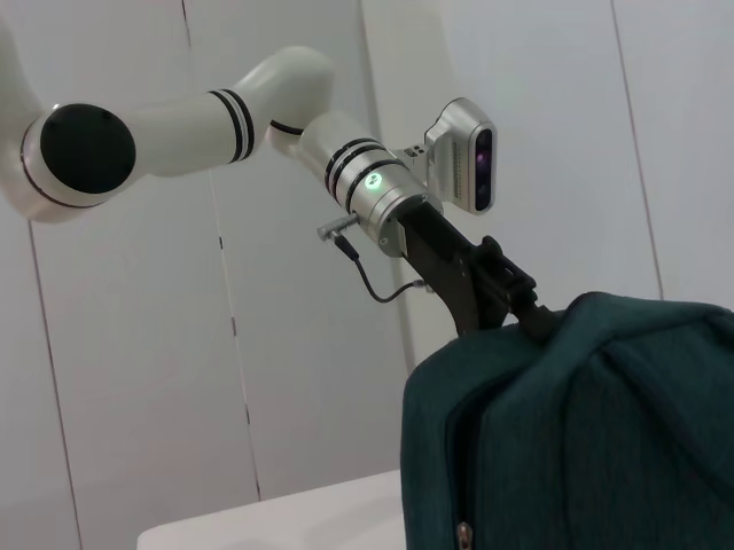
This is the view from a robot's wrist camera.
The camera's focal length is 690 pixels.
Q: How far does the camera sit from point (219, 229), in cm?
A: Point (219, 229) sits 145.6cm from the camera.
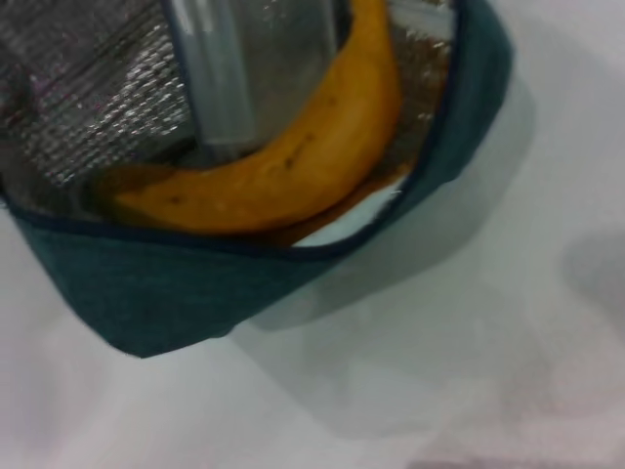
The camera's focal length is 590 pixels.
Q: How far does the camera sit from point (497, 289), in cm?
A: Point (497, 289) sits 26.8cm from the camera.
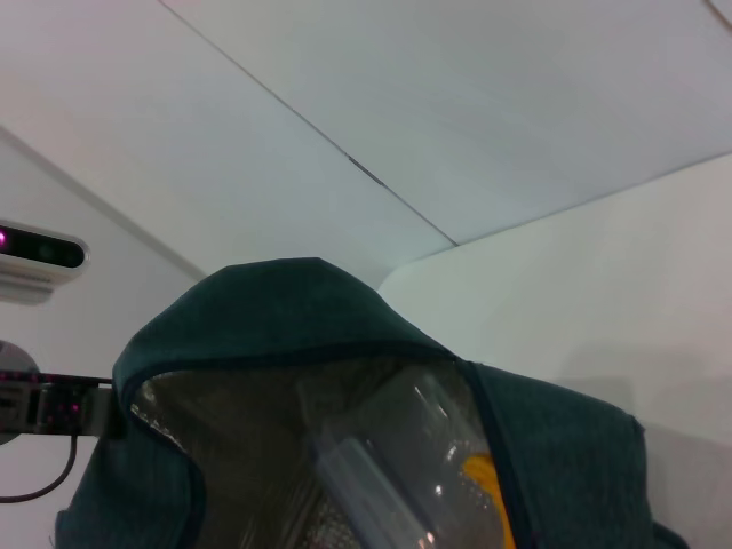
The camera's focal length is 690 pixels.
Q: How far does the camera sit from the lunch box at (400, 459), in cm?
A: The lunch box at (400, 459) sits 29.8cm from the camera.
